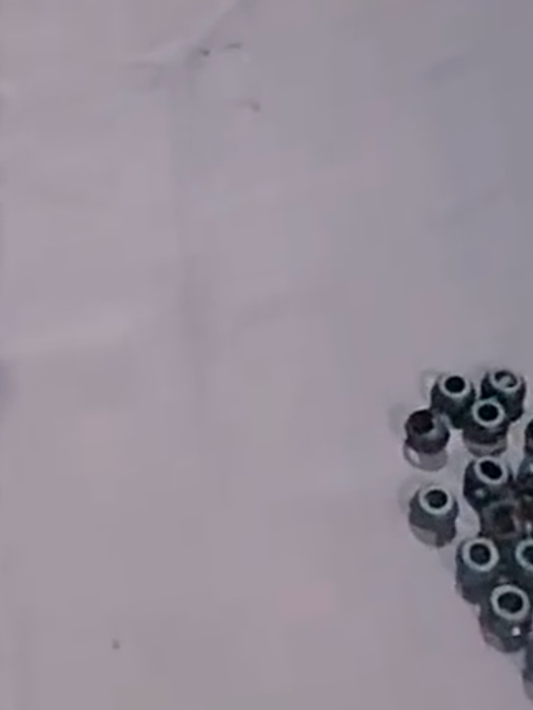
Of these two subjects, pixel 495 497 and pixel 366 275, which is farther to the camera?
pixel 366 275

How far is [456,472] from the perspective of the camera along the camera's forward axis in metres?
0.395

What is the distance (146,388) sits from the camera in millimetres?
429

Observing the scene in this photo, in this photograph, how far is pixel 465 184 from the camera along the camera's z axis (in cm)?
48.8

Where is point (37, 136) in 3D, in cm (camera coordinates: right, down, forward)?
(-10.6, -10.1, 49.4)

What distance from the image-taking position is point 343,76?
0.525 metres

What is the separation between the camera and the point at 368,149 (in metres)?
0.499

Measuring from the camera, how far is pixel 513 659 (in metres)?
0.355

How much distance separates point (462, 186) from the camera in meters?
0.488

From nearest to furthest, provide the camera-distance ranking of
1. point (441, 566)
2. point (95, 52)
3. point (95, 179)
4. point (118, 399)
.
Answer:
point (441, 566)
point (118, 399)
point (95, 179)
point (95, 52)

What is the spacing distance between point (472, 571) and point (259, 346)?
12.5 cm

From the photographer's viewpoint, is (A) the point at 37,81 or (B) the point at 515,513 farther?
(A) the point at 37,81

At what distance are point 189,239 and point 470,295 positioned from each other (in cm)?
11.9

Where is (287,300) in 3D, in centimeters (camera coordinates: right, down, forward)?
(0.8, -2.3, 45.2)

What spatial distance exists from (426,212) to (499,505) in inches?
5.93

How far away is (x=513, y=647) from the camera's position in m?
0.356

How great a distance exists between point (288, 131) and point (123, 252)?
0.346ft

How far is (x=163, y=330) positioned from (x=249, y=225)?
66 millimetres

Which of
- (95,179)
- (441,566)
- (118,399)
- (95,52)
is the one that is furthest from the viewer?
(95,52)

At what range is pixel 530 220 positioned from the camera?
1.583 ft

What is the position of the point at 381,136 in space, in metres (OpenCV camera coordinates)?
(0.052, -0.101, 0.503)

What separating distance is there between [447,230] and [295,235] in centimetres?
6.6

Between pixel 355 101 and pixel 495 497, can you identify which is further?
pixel 355 101
